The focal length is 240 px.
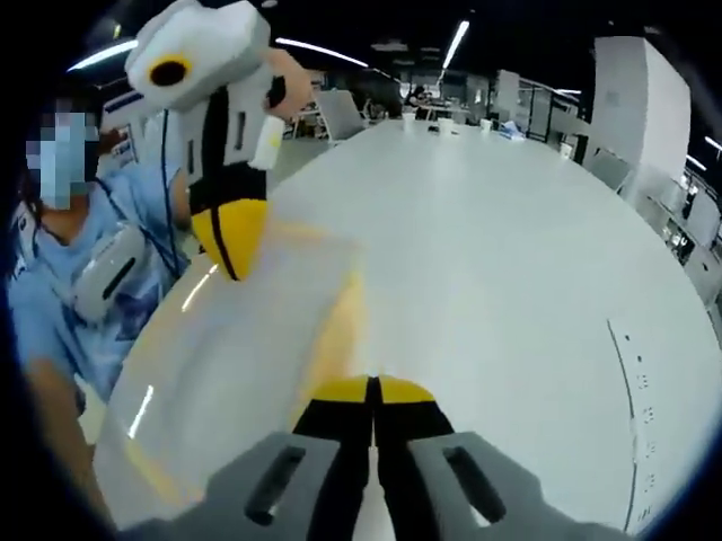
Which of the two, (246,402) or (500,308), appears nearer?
(246,402)

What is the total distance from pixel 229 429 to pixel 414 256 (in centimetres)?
25.2

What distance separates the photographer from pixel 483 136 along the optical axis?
38.72 inches

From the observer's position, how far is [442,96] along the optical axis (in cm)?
401.7

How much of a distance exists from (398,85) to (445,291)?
5.361 meters

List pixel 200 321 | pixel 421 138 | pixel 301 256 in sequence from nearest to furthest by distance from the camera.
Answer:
pixel 200 321, pixel 301 256, pixel 421 138

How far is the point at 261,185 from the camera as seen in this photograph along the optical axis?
118 mm

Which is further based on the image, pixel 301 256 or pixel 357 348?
pixel 301 256

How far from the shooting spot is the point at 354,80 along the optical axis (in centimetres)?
365.7

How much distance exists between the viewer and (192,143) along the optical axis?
0.104m

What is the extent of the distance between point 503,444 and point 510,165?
735mm

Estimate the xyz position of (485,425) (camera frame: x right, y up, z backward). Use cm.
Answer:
(7.8, -10.6, -12.9)

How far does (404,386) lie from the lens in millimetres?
95

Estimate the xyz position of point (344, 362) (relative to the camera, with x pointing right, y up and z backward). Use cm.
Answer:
(-2.3, -6.9, -17.5)

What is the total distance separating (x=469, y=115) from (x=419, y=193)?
5571mm

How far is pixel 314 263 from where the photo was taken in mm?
267

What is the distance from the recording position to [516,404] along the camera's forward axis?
0.136m

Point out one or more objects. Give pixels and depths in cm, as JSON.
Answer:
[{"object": "white round table", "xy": [508, 259], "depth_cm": 25.9}]
